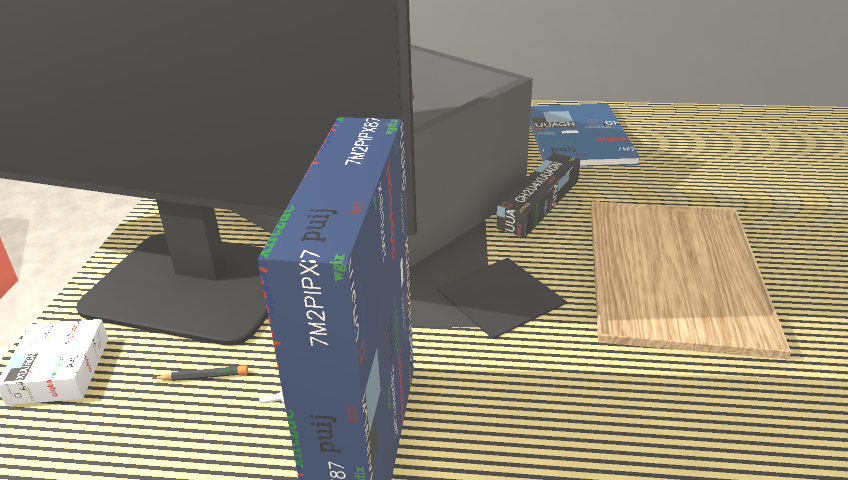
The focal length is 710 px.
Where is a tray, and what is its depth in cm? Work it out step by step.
Location: (680, 281)
Edge pixels: (594, 274), (764, 284)
Apparent size = √((764 − 594)² + (284 − 274)²) = 170 px
Physical size ≈ 19.1 cm
Depth = focal length × physical size ÷ apparent size = 710 × 19.1 ÷ 170 = 79.8 cm
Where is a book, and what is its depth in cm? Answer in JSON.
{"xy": [582, 134], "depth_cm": 113.4}
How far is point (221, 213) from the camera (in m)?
0.981
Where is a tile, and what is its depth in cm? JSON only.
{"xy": [501, 297], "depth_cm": 80.6}
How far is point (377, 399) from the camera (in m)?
0.517
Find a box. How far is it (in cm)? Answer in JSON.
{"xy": [53, 362], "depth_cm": 69.6}
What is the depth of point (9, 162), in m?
0.809
